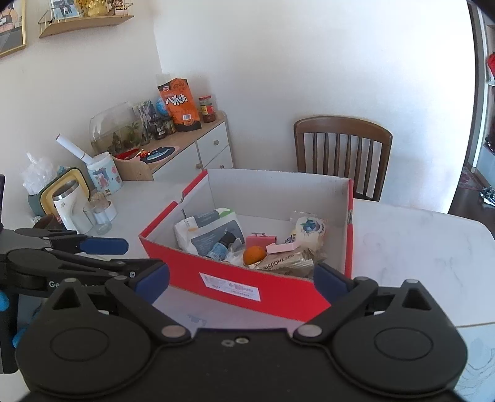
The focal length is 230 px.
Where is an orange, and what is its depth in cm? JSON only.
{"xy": [253, 254], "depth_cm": 34.0}
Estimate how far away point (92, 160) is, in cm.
63.3
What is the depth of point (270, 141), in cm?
115.3
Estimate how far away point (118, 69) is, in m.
0.81
